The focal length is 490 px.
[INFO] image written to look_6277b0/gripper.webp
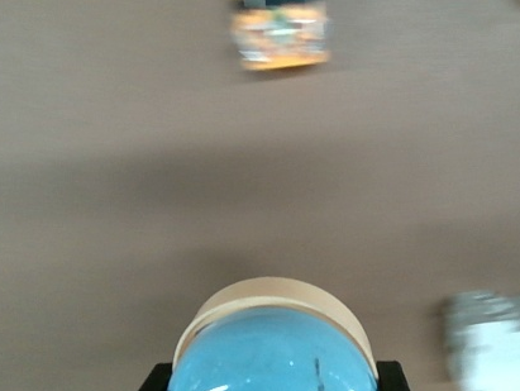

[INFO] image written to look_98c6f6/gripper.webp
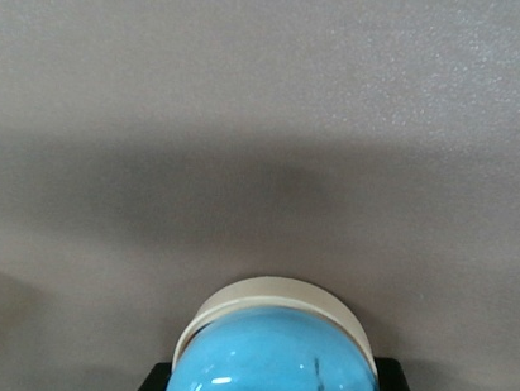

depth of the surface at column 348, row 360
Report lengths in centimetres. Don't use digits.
twelve centimetres
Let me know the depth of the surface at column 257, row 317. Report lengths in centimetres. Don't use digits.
thirteen centimetres
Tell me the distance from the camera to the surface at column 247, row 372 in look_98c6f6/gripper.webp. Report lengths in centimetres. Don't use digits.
twelve centimetres
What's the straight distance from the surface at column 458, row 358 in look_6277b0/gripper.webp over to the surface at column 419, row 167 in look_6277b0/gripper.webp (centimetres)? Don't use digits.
nine centimetres
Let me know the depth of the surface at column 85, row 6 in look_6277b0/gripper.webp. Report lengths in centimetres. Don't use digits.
twenty-three centimetres
